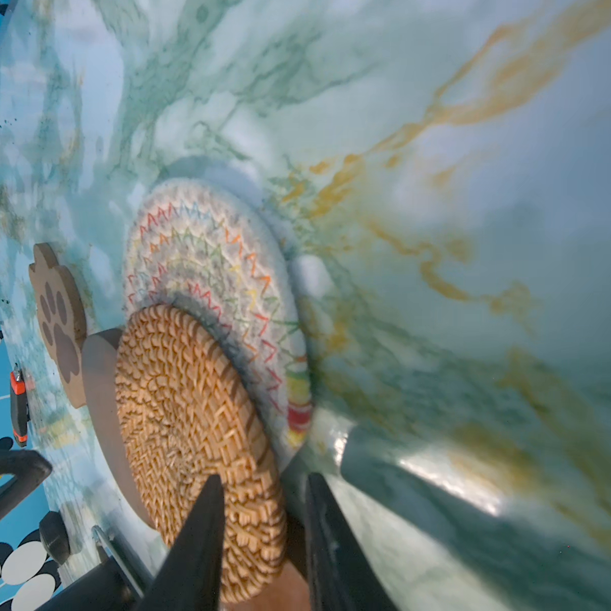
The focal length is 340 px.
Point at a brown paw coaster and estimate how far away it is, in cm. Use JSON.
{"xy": [57, 294], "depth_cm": 24.8}
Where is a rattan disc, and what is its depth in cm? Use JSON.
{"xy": [189, 423], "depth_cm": 12.5}
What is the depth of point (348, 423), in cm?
9.2
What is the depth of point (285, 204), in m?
0.090
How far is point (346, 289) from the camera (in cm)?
8.3
